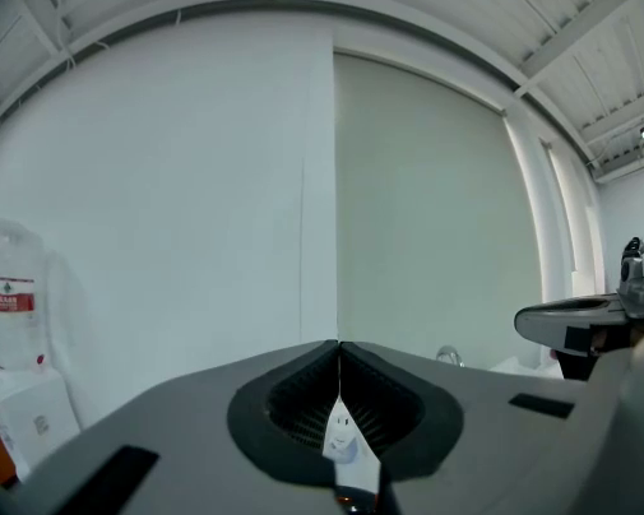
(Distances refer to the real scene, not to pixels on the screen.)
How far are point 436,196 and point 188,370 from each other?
105.4cm

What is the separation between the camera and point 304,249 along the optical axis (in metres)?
0.484

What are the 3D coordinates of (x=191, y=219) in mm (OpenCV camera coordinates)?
(-335, -93, 443)

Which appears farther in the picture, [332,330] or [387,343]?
[387,343]

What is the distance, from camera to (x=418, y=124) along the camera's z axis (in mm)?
768

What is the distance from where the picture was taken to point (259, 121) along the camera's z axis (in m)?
0.500

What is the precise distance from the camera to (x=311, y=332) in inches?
18.25

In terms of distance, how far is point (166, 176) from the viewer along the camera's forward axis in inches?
17.29

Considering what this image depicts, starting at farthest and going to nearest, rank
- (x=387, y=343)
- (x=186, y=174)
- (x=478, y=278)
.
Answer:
(x=478, y=278)
(x=387, y=343)
(x=186, y=174)

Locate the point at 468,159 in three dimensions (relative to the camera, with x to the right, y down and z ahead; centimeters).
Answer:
(79.1, -52.8, 80.4)

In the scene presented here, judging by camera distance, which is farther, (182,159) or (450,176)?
(450,176)

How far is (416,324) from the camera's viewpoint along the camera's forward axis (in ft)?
2.134

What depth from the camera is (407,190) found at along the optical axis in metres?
0.705

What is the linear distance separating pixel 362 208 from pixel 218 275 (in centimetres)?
50.5

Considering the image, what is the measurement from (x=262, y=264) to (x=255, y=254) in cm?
3.0

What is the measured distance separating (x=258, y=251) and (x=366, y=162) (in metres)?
0.535

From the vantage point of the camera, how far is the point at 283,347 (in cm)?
44.9

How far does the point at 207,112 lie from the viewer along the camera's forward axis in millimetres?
475

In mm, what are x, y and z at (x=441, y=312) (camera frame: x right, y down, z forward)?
(474, 227, 674)

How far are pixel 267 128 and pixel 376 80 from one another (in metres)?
0.751

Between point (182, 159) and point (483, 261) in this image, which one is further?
point (483, 261)

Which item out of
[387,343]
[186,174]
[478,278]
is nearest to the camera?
[186,174]

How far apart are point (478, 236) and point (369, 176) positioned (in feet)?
2.013
